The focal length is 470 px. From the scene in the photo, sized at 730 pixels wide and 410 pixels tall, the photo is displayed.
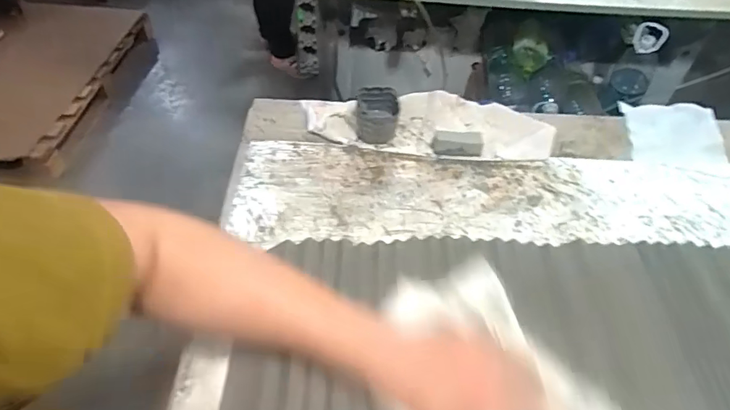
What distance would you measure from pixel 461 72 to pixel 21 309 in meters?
1.711

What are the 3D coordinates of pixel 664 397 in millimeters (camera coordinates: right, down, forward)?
(278, 179, 434)

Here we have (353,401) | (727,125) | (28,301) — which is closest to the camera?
(28,301)

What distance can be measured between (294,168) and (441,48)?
1187 mm

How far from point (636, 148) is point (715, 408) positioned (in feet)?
1.426

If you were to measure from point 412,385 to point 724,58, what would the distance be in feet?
5.573

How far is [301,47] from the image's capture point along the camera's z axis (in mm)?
1401

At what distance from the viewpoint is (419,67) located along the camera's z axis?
175.8 cm

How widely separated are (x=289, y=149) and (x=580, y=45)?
4.424 feet

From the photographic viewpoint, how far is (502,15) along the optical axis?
4.965 feet

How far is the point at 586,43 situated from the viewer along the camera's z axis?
1.610m

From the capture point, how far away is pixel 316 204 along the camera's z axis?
631 millimetres

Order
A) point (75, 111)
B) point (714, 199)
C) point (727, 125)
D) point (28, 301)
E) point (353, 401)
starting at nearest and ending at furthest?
point (28, 301) < point (353, 401) < point (714, 199) < point (727, 125) < point (75, 111)

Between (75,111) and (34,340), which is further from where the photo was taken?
(75,111)

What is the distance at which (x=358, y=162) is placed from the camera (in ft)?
2.267

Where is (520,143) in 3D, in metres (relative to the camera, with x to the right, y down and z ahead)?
(0.236, -0.093, 0.709)

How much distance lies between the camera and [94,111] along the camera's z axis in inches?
97.79

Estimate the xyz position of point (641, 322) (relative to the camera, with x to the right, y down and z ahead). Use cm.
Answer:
(27.7, 11.8, 46.8)

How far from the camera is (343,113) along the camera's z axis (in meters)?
0.768

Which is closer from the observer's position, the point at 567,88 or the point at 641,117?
the point at 641,117

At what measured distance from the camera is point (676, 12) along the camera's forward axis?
1.214 metres

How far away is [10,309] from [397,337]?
0.258 metres

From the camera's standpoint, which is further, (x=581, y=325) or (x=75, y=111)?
(x=75, y=111)
